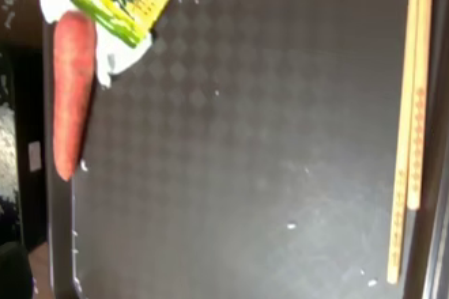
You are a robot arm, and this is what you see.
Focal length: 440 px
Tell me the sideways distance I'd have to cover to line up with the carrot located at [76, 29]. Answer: Left by 133 mm
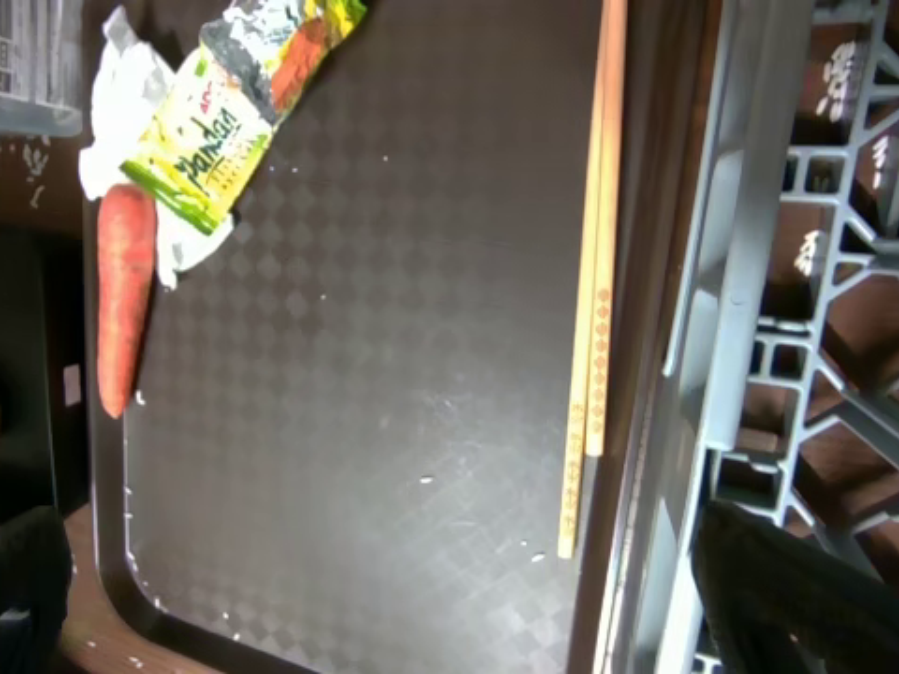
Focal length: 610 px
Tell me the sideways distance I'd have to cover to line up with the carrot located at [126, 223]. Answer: Left by 136 mm
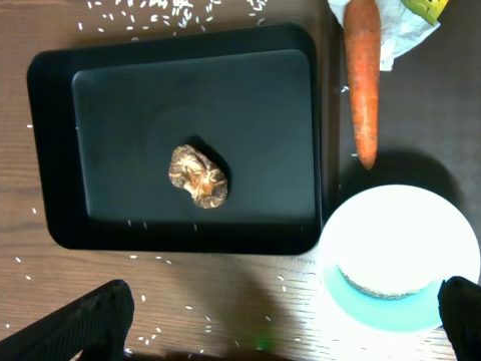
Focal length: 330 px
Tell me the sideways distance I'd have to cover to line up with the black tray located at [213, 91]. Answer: Left by 68 mm
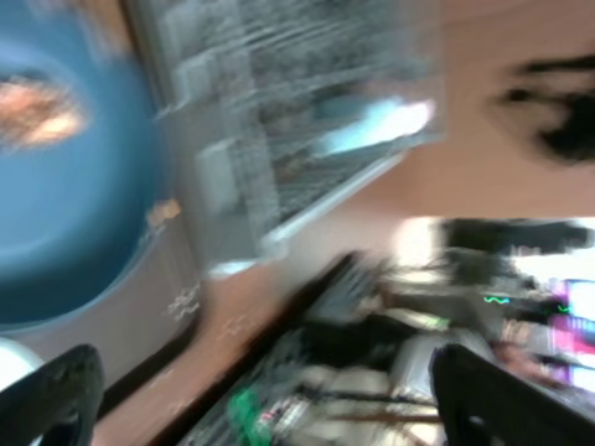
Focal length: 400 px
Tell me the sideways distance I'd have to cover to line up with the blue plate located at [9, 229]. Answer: Left by 176 mm
